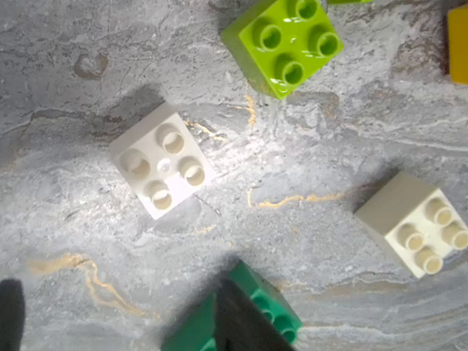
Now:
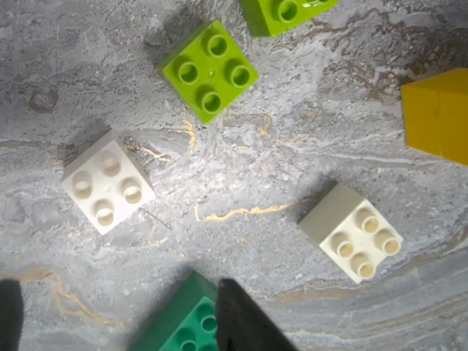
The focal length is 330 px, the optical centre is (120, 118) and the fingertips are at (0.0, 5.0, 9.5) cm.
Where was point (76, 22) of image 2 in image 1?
out of view
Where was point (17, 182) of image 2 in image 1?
[54, 158]
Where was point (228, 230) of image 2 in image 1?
[281, 217]
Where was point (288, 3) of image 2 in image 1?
out of view
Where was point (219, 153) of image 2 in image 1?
[280, 134]
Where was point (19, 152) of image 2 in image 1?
[59, 124]
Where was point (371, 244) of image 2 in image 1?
[437, 237]
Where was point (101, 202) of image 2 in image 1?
[157, 182]
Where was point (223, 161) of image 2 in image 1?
[283, 142]
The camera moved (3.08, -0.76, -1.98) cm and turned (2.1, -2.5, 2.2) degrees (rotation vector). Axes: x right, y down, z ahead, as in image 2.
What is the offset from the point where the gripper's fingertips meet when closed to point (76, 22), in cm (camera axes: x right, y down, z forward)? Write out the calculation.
Same point in image 1: out of view, so can't triangulate
Estimated depth ≈ 15.7 cm
Right of the camera ≈ -2.1 cm
Down from the camera ≈ -4.3 cm
Offset = (right, down, depth) − fingertips = (-2.1, -4.3, 15.7) − (0.0, 5.0, 9.5) = (-2.1, -9.3, 6.2) cm
Would closing now pinch that exact spot? no
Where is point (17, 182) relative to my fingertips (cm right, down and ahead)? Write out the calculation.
Same point in image 1: (54, 158)
Lens distortion: small
Without the rotation = (54, 158) rotated by (-2.1, 2.5, -2.2) degrees = (70, 172)
Parallax in x = 70 − 17 = 53 px
Pixels from centre = 70 − 120 = -50 px
Depth = (focal length × move right − pixels from centre × move ahead) / parallax = (330 × 3.08 − (-50) × (-1.98)) / 53 = (1016.4 − 99) / 53 = 917.4 / 53 = 17.3 cm
Right of the camera ≈ -5.4 cm
Down from the camera ≈ 3.2 cm
Offset = (right, down, depth) − fingertips = (-5.4, 3.2, 17.3) − (0.0, 5.0, 9.5) = (-5.4, -1.8, 7.8) cm
Would closing now pinch that exact spot? no
